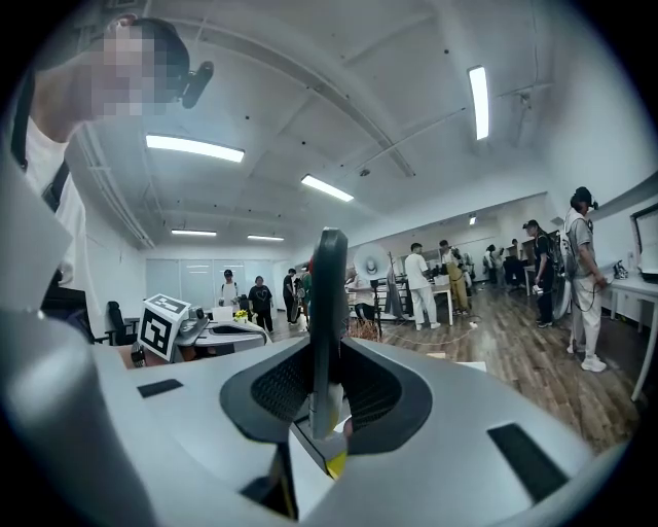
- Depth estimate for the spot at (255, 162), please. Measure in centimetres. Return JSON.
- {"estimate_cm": 271.0}
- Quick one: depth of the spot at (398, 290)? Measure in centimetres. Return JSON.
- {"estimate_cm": 364.2}
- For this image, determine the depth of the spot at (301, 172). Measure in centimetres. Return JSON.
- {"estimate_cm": 326.8}
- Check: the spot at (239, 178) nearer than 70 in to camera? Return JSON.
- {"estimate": false}
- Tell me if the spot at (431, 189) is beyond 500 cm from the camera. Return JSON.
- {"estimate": false}
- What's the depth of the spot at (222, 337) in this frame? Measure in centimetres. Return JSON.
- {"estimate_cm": 19.5}
